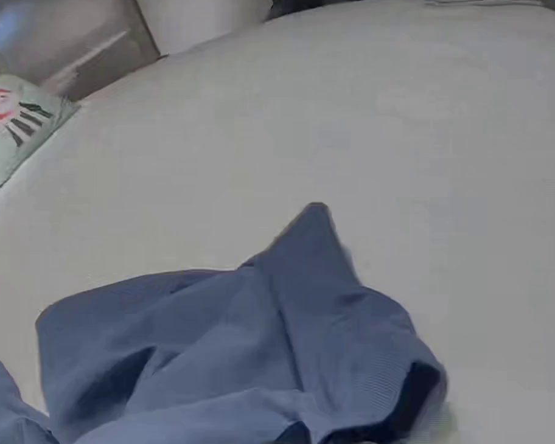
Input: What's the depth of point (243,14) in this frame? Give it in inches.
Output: 90 inches.
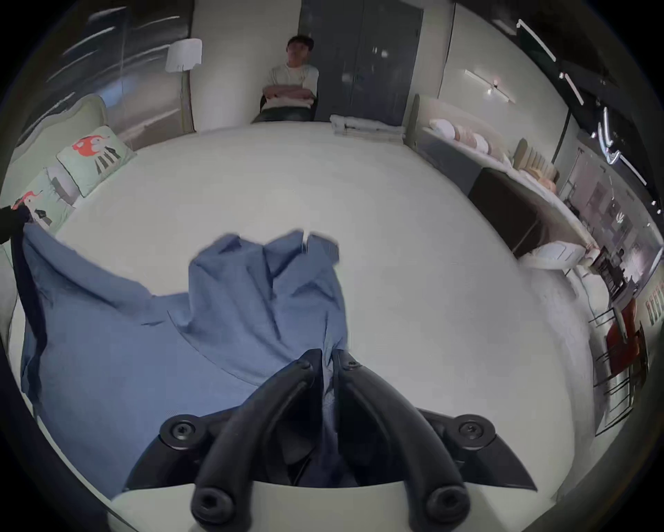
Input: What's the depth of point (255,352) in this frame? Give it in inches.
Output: 5 inches.
